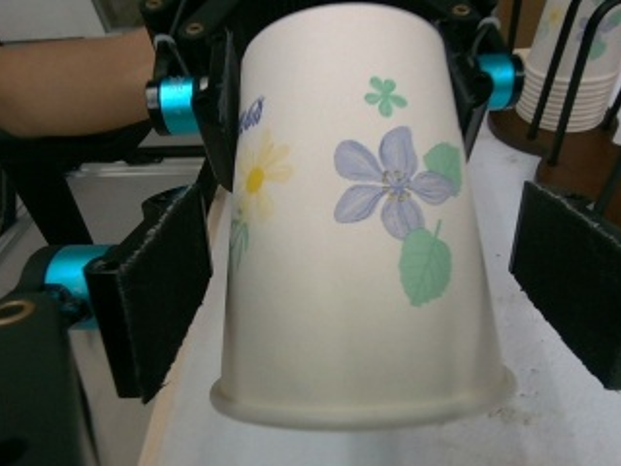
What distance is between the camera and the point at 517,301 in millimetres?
248

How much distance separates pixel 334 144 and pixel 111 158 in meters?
0.391

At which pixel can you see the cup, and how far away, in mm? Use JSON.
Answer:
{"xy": [354, 241], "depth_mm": 87}

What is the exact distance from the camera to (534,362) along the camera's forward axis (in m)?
0.221

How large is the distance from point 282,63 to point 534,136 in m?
0.310

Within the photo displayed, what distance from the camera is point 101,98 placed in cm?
37.1

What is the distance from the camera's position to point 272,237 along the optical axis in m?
0.092

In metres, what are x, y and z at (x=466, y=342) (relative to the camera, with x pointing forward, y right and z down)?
(0.086, 0.033, 0.023)

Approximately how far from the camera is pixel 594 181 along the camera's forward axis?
0.299 meters

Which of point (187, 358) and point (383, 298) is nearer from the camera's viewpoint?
point (383, 298)

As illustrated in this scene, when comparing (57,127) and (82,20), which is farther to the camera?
(82,20)

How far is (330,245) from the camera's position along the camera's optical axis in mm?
87

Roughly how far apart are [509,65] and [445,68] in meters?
0.022

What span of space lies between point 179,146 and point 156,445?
1.781 m

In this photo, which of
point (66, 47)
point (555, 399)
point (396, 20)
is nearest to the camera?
point (396, 20)

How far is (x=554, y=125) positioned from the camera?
34.2cm

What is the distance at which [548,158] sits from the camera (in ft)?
1.047

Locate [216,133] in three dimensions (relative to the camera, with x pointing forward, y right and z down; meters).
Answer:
(0.117, -0.026, -0.028)
